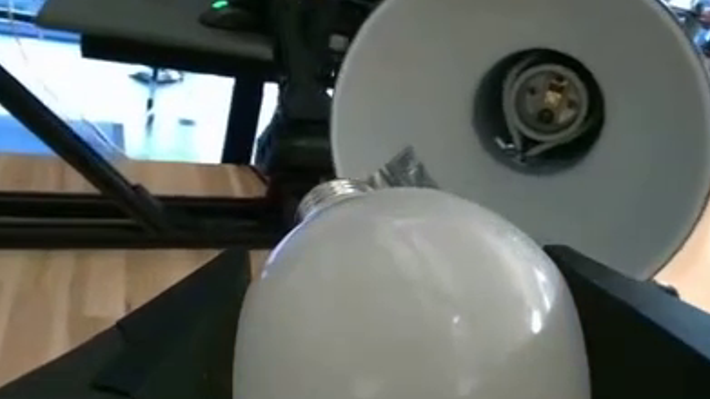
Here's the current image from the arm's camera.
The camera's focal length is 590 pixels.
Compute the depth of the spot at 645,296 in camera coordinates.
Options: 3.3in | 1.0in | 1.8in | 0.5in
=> 3.3in
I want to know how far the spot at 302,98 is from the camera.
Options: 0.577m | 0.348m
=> 0.577m
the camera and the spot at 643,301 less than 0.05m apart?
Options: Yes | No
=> No
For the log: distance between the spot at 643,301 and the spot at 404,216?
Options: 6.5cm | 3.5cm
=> 3.5cm
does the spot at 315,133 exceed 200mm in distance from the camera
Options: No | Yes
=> Yes
